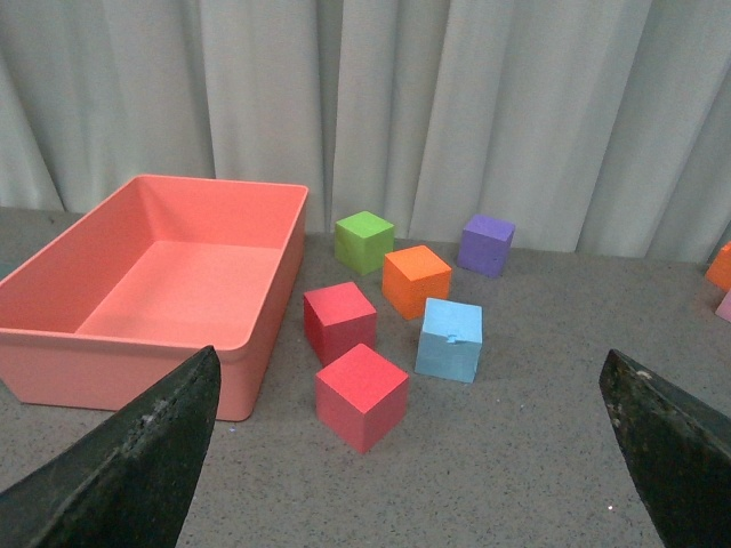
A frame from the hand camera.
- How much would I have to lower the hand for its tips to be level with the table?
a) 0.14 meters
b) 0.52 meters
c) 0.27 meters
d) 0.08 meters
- c)
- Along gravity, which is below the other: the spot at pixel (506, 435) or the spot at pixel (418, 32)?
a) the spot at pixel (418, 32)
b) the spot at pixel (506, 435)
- b)
